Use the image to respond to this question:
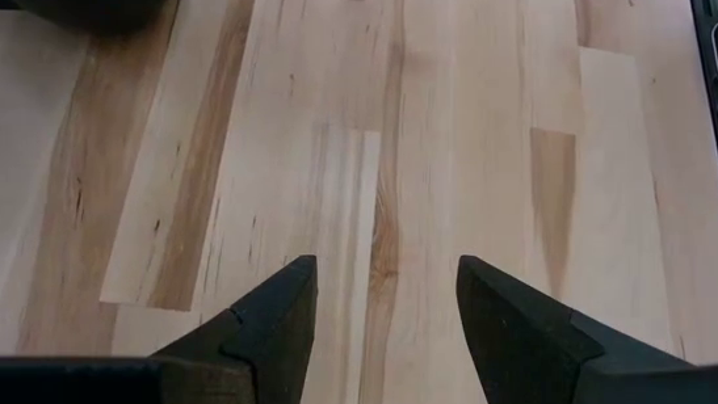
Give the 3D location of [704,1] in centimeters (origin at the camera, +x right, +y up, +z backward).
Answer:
(26.2, 15.2, -32.3)

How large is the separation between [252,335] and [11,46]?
27.2 centimetres

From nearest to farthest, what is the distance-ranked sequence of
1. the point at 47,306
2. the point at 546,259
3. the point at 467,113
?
the point at 47,306, the point at 546,259, the point at 467,113

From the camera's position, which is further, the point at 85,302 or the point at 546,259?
the point at 546,259

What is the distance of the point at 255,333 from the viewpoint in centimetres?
6.6

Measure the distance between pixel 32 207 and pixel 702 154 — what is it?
1.329ft

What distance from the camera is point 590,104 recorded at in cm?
28.3

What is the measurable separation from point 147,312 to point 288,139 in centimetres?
11.7

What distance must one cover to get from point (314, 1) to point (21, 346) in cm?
24.9

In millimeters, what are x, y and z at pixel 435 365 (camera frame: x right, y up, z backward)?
(39, -84, -220)

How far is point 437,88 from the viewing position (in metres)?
0.269

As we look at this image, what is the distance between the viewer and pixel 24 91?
23.1cm

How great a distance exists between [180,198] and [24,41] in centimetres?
13.3

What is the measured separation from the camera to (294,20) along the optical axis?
0.269m

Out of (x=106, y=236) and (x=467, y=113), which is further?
(x=467, y=113)

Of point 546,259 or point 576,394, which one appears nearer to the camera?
point 576,394

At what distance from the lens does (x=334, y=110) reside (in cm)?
25.4

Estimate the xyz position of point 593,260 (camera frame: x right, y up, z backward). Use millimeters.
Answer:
(138, -34, -250)

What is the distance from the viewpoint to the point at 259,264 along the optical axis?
0.222 metres

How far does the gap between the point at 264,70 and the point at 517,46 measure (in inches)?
6.69

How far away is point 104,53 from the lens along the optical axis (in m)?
0.244

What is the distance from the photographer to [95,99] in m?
0.235

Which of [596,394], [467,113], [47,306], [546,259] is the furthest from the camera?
[467,113]
